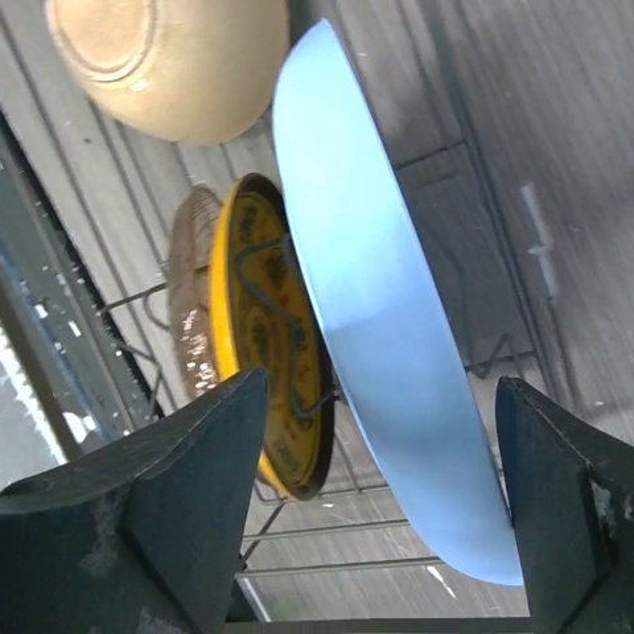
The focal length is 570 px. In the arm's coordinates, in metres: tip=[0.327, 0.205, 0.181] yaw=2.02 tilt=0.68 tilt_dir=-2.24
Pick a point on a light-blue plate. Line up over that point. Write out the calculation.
Light-blue plate: at (367, 278)
Going straight down, the gripper lands at: (489, 267)
Offset right in the picture: about 0.003 m
Offset up in the picture: about 0.032 m
Picture right, in the arm's axes = (cos(yaw), sin(yaw)) = (cos(2.02), sin(2.02)) = (-0.434, 0.901)
Picture up, in the arm's axes = (-sin(yaw), cos(yaw)) = (-0.901, -0.434)
Move = offset right * picture right + offset up * picture up = 0.003 * (-0.434, 0.901) + 0.032 * (-0.901, -0.434) = (-0.030, -0.011) m
Goal = tip + move = (0.327, 0.205) + (-0.030, -0.011) = (0.297, 0.194) m
Length of the move = sqrt((-0.030)^2 + (-0.011)^2) = 0.032 m
Lined up before the move (within 0.02 m)? 0.032 >= 0.02, so no
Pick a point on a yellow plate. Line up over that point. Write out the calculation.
Yellow plate: at (255, 337)
Going straight down, the gripper lands at: (489, 267)
Offset right in the picture: about -0.065 m
Offset up in the picture: about -0.009 m
Picture right, in the arm's axes = (cos(yaw), sin(yaw)) = (cos(2.02), sin(2.02)) = (-0.434, 0.901)
Picture up, in the arm's axes = (-sin(yaw), cos(yaw)) = (-0.901, -0.434)
Move = offset right * picture right + offset up * picture up = -0.065 * (-0.434, 0.901) + (-0.009) * (-0.901, -0.434) = (0.036, -0.055) m
Goal = tip + move = (0.327, 0.205) + (0.036, -0.055) = (0.363, 0.150) m
Length of the move = sqrt(0.036^2 + (-0.055)^2) = 0.066 m
Lined up before the move (within 0.02 m)? 0.066 >= 0.02, so no
